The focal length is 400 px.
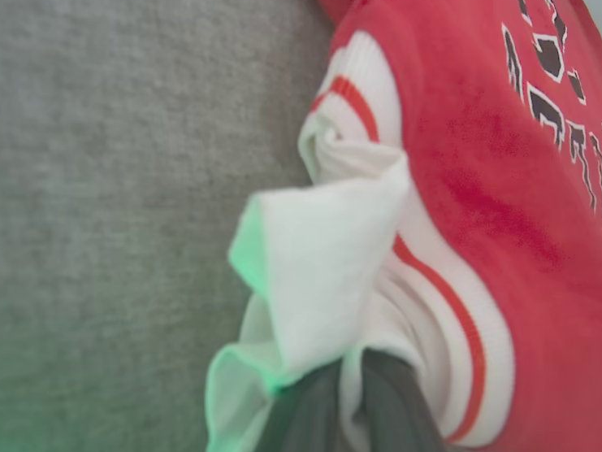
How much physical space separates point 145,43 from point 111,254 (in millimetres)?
37

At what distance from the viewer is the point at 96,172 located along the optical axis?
2.53 inches

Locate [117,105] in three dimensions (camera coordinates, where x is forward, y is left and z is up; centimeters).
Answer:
(6.8, 2.9, 1.9)

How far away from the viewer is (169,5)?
7.5 cm

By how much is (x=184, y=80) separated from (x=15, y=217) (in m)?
0.035

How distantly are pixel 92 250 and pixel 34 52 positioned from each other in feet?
0.100

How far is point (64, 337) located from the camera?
0.191ft

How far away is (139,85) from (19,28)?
17 mm

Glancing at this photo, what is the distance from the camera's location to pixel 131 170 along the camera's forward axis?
0.067 metres

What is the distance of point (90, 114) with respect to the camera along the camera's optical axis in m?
0.065

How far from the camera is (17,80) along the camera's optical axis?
6.1cm

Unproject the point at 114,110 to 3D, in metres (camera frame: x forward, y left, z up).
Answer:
(0.067, 0.030, 0.018)

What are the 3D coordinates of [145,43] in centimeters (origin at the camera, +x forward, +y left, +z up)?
(7.2, 2.7, 3.1)

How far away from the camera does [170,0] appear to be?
7.6 cm

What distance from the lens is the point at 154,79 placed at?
0.072 metres

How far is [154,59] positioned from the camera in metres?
0.072
